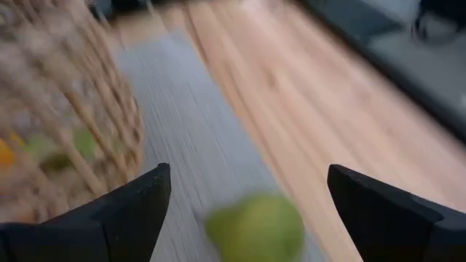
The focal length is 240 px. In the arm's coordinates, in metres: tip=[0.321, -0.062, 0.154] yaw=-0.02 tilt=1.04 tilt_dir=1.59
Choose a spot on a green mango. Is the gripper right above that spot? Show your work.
Green mango: pixel (255, 228)
Going straight down, the gripper lands at: (254, 230)
Gap right in the image ≈ 0.001 m
Gap up in the image ≈ 0.001 m
Image right, in the arm's axes = (cos(yaw), sin(yaw)) = (cos(-0.02), sin(-0.02)) = (1.000, -0.020)
Image up, in the arm's axes = (-sin(yaw), cos(yaw)) = (0.020, 1.000)
Move = gap right * image right + gap up * image up = 0.001 * (1.000, -0.020) + 0.001 * (0.020, 1.000) = (0.001, 0.001) m
Target = tip + move = (0.321, -0.062) + (0.001, 0.001) = (0.322, -0.061) m
Length of the move = sqrt(0.001^2 + 0.001^2) = 0.001 m
Lined up (within 0.02 m)? 0.001 < 0.02, so yes
